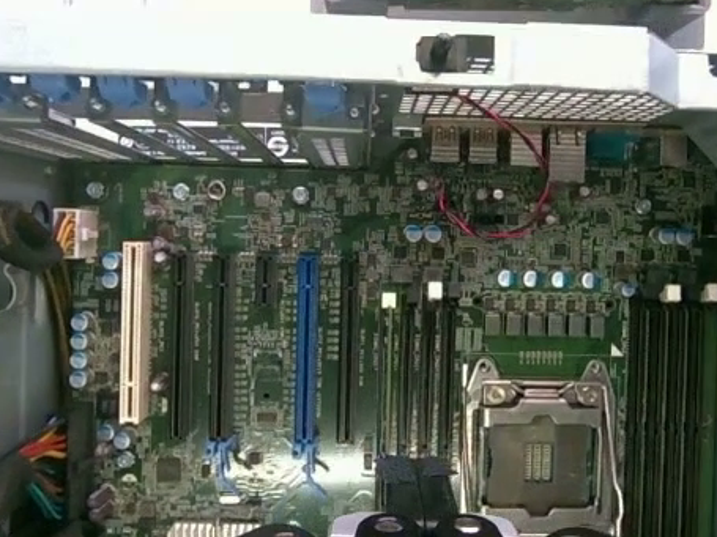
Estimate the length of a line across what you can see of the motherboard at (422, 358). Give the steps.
Actual size ≈ 31.8 cm
Edge pixels: (70, 376), (708, 345)
Size in the image = √((708 - 70)² + (376 - 345)²) = 639 px
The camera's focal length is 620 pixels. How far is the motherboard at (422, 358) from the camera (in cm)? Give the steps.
Depth = focal length × actual size / size in the image = 620 × 31.8 / 639 = 30.9 cm
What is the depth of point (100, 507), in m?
0.30
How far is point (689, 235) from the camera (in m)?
0.31
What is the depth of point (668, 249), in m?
0.32
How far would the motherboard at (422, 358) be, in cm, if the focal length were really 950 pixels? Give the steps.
Depth = focal length × actual size / size in the image = 950 × 31.8 / 639 = 47.3 cm
